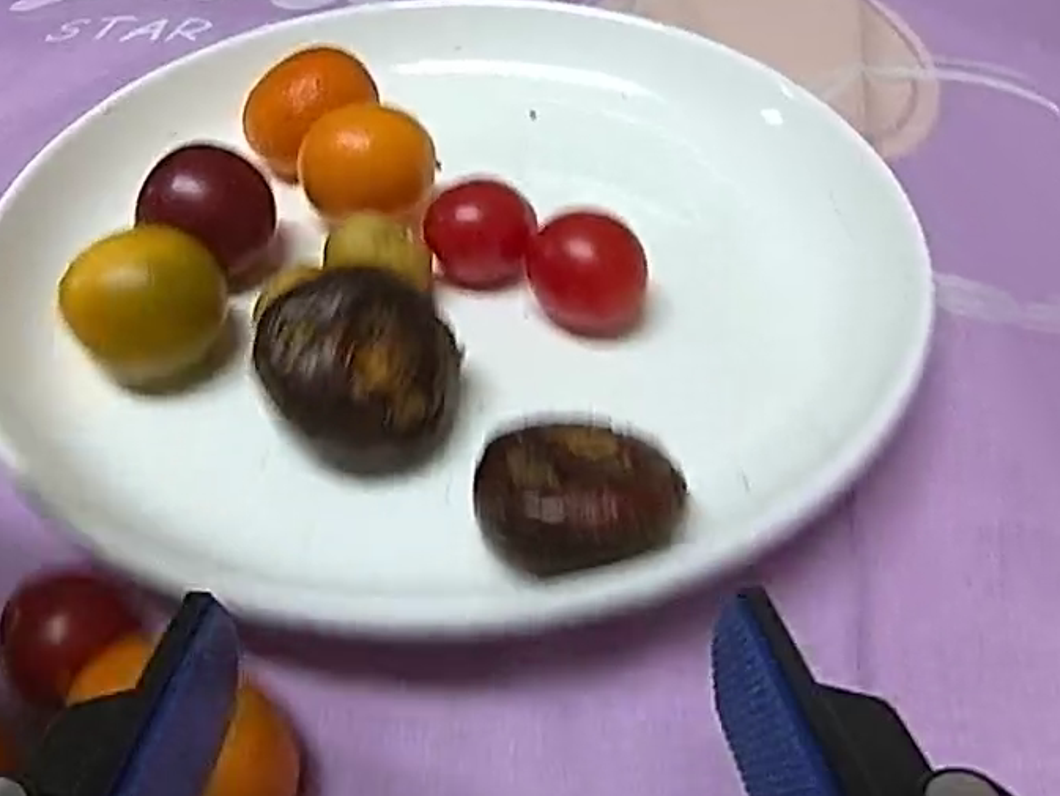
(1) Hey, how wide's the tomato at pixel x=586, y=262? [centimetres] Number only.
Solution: 2.9
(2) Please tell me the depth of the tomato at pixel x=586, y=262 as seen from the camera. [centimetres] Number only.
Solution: 23.5
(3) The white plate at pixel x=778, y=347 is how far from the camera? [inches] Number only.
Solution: 9.3
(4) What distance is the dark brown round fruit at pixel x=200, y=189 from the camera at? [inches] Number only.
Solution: 9.6
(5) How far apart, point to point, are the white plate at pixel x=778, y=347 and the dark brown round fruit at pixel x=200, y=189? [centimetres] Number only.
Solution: 15.4
